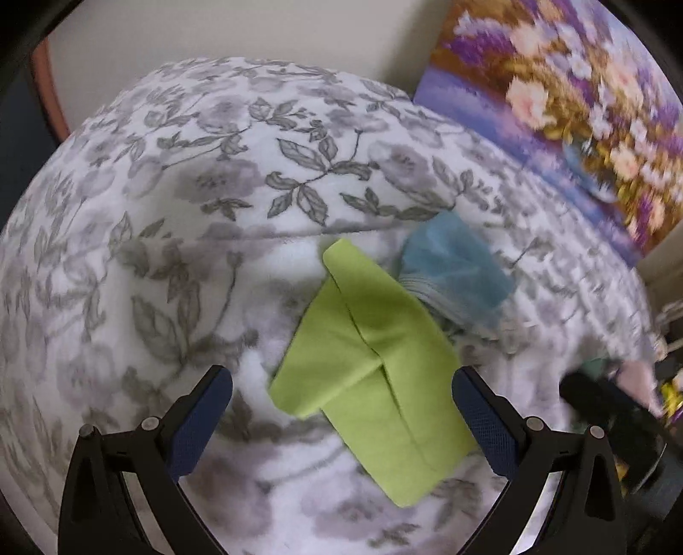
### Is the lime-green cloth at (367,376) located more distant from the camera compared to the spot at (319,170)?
nope

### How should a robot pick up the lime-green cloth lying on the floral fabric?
It should pinch a raised fold of the cloth gently and lift slowly, so as not to catch the floral fabric underneath.

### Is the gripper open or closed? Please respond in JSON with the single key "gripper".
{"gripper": "open"}

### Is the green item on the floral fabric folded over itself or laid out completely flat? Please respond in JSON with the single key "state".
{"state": "folded over itself"}

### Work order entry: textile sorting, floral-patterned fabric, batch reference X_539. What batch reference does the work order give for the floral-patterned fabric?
The batch reference given for the floral-patterned fabric is X_539.

